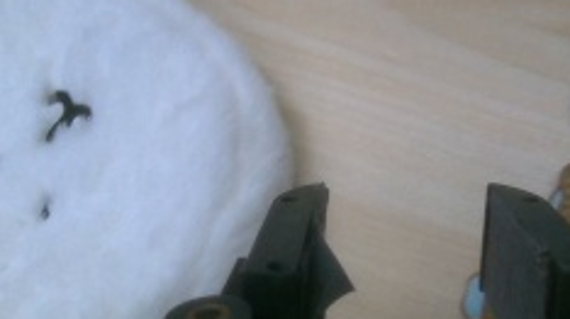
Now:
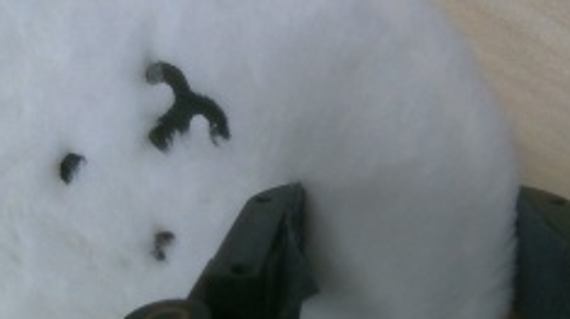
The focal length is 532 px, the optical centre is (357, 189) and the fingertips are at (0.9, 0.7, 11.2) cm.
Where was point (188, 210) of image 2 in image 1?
[65, 178]
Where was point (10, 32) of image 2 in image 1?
out of view
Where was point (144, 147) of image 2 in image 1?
[39, 141]
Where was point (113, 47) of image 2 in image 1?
[25, 84]
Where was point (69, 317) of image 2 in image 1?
out of view
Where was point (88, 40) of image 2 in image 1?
[11, 83]
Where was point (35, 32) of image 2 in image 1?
out of view
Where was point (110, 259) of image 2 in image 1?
[11, 220]
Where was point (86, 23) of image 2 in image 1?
[10, 74]
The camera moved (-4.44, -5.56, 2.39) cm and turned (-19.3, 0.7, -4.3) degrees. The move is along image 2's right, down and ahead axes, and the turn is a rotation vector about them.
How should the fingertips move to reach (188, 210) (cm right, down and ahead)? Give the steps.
Match in image 1: (65, 178)
Lens distortion: small
Corrected for the turn = (65, 178) rotated by (19.3, -0.7, 4.3) degrees = (43, -35)
Parallax in y = -35 - 210 = -245 px
Pixels from centre = -35 - 189 = -224 px
Depth = (focal length * move down - pixels from centre * move ahead) / parallax = (532 * (-5.56) - (-224) * 2.39) / (-245) = (-2957.92 - (-535.36)) / (-245) = -2422.56 / (-245) = 9.9 cm
Right of the camera = (x - centre x) * depth / focal length = (188 - 357) * 9.9 / 532 = -3.1 cm
Down from the camera = (y - centre y) * depth / focal length = (210 - 189) * 9.9 / 532 = 0.4 cm
From the fingertips = (right, down, depth) - fingertips = (-3.1, 0.4, 9.9) - (0.9, 0.7, 11.2) = (-4.0, -0.3, -1.3) cm
If I closed now, would that point be between the fingertips? maybe
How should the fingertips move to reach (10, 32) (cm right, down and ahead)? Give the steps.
Match in image 1: out of view, so can't triangulate
Depth: about 11.1 cm
Right of the camera = (x - centre x) * depth / focal length = (10 - 357) * 11.1 / 532 = -7.2 cm
Down from the camera = (y - centre y) * depth / focal length = (32 - 189) * 11.1 / 532 = -3.3 cm
From the fingertips = (right, down, depth) - fingertips = (-7.2, -3.3, 11.1) - (0.9, 0.7, 11.2) = (-8.1, -4.0, -0.1) cm
If I closed now, would that point be between the fingertips? no
